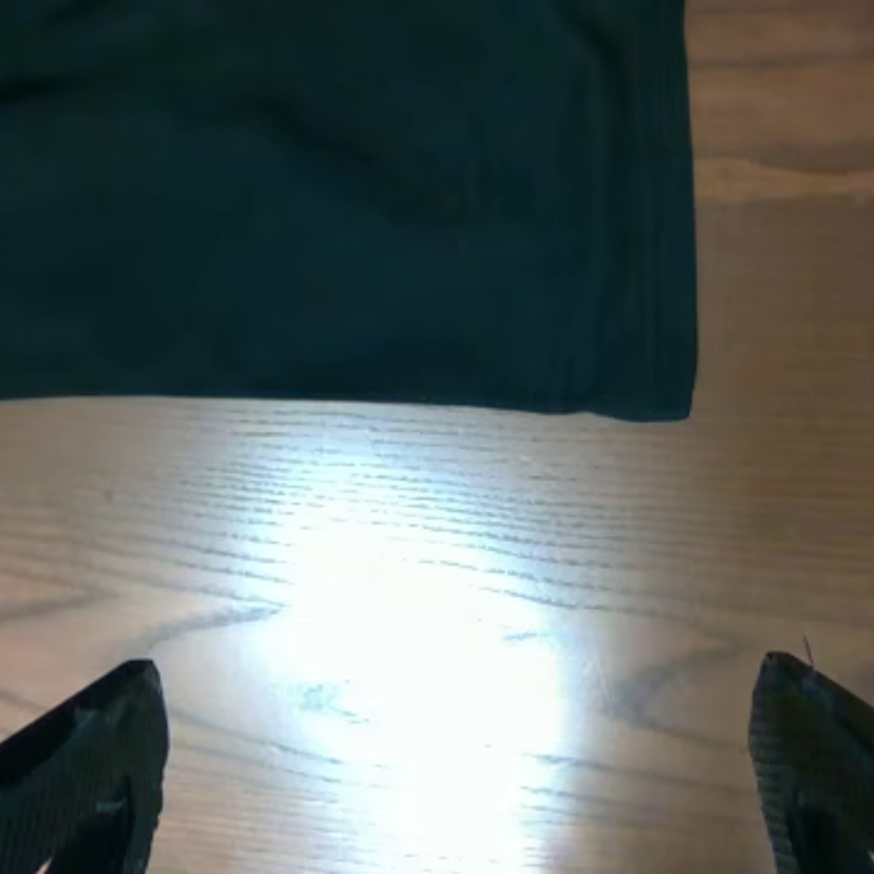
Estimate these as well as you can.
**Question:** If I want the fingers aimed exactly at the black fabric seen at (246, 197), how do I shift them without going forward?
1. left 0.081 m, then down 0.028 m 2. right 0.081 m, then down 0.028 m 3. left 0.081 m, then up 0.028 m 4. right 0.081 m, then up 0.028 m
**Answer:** 3.

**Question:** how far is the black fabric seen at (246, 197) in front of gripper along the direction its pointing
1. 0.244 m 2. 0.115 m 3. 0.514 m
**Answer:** 1.

